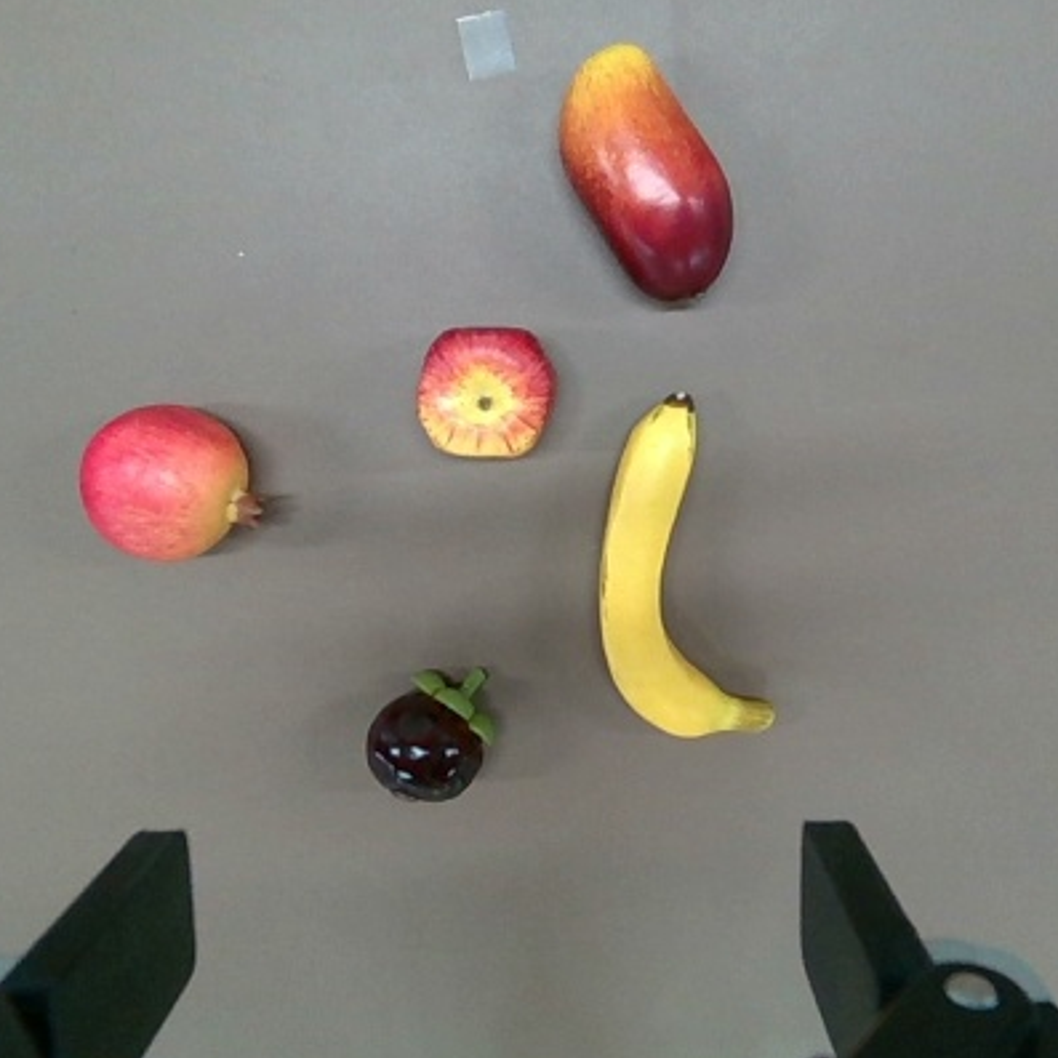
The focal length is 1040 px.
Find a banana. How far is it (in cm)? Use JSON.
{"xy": [656, 680], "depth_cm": 53.7}
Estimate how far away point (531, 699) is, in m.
0.577
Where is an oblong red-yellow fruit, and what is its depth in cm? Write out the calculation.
Location: (646, 174)
Edge pixels: (581, 68), (713, 284)
Size in pixels = sqrt((713 - 581)^2 + (284 - 68)^2) = 253 px
Real size: about 11.7 cm
Distance = focal length * real size / size in pixels = 1040 * 11.7 / 253 = 48.1 cm
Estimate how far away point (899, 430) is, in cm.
54.5
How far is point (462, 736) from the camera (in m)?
0.535
